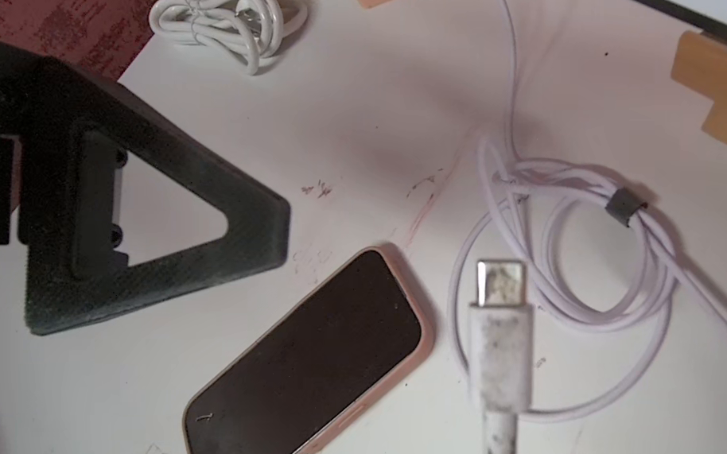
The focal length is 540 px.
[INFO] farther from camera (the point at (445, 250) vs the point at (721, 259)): the point at (445, 250)
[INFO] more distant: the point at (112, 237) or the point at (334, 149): the point at (334, 149)
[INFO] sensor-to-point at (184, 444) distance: 12.7 in
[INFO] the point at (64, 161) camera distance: 6.4 in
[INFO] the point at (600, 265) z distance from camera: 9.6 in
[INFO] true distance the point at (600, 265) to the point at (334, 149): 8.0 in
